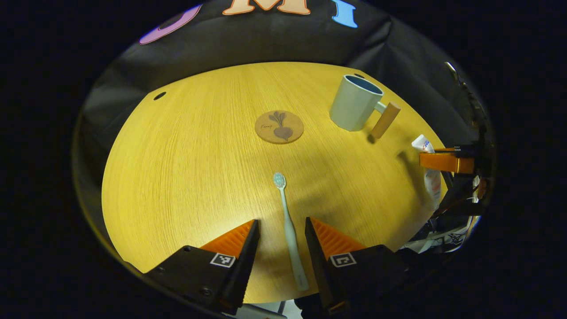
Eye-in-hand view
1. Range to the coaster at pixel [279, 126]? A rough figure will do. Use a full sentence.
Relative to the camera, the coaster at pixel [279, 126] sits at a depth of 22 centimetres.
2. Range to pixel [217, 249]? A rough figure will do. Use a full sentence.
Relative to the camera, pixel [217, 249] sits at a depth of 8 centimetres.
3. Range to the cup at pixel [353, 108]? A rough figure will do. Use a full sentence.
Relative to the camera, the cup at pixel [353, 108] sits at a depth of 19 centimetres.
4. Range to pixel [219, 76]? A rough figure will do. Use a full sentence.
Relative to the camera, pixel [219, 76] sits at a depth of 36 centimetres.
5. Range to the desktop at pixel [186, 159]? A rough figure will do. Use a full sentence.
Relative to the camera, the desktop at pixel [186, 159] sits at a depth of 18 centimetres.
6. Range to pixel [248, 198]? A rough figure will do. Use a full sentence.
Relative to the camera, pixel [248, 198] sits at a depth of 16 centimetres.
